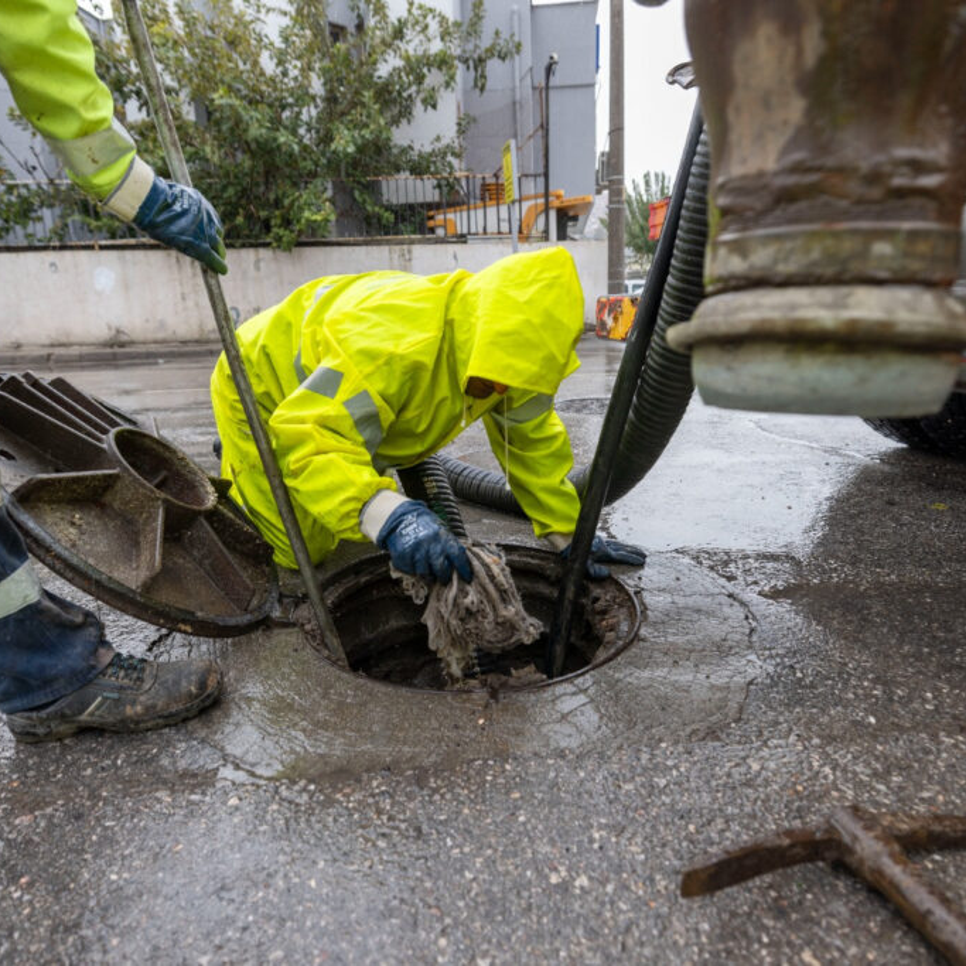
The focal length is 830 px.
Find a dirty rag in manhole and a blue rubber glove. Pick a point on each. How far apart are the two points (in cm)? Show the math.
Dirty rag in manhole: pixel (473, 613), depth ≈ 153.9 cm
Blue rubber glove: pixel (183, 224), depth ≈ 136.3 cm
Difference across the image ≈ 81.7 cm
Depth difference = 153.9 - 136.3 = 17.6 cm
Total distance = √(difference across the image² + depth difference²) = √(81.7² + 17.6²) = 83.6 cm
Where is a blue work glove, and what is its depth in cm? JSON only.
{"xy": [423, 545], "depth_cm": 146.0}
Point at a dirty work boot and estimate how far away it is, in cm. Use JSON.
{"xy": [123, 700], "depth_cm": 129.8}
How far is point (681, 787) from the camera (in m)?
1.136
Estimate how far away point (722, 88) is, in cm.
76.7
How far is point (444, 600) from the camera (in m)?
1.533
